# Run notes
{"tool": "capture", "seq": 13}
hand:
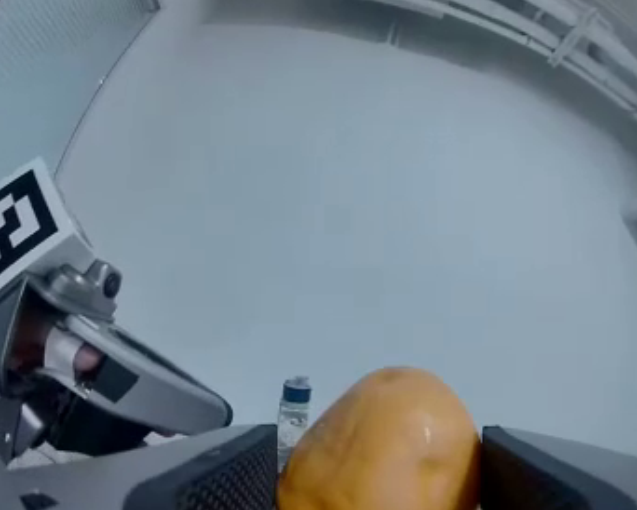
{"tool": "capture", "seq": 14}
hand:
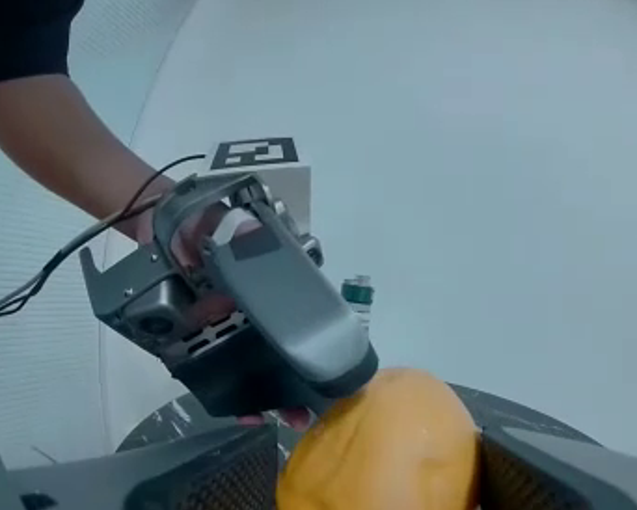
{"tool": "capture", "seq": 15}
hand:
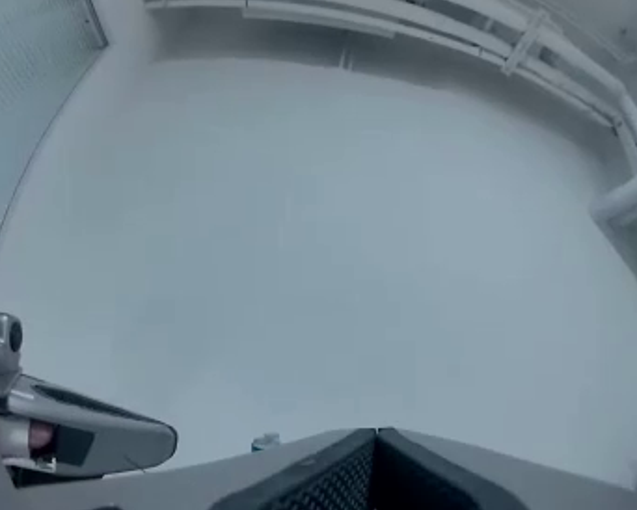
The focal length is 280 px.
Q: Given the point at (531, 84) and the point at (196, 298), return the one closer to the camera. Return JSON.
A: {"value": "point at (196, 298)"}
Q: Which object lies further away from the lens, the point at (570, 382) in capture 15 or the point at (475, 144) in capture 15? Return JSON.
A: {"value": "point at (475, 144) in capture 15"}
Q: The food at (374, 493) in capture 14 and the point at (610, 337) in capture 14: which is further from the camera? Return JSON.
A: {"value": "point at (610, 337) in capture 14"}
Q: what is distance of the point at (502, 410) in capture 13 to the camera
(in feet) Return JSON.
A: {"value_ft": 3.0}
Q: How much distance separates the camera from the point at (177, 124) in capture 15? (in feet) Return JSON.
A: {"value_ft": 4.3}
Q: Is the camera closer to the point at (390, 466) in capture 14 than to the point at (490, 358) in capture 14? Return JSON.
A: {"value": true}
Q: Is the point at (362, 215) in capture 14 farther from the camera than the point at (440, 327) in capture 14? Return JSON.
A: {"value": true}
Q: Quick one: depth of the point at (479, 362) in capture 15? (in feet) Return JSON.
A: {"value_ft": 3.1}
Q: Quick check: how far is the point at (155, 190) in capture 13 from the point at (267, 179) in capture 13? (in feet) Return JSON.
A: {"value_ft": 1.7}
